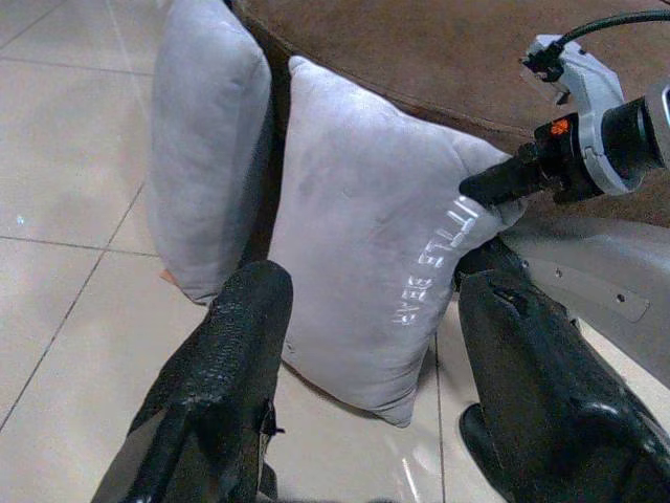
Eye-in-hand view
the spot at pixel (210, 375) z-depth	6.1cm
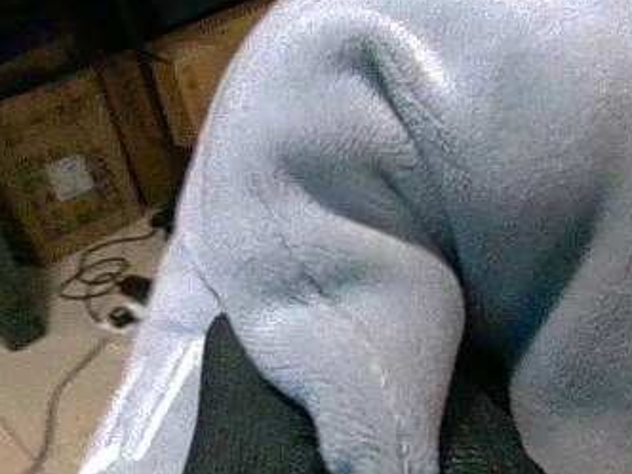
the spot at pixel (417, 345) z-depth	6.9cm
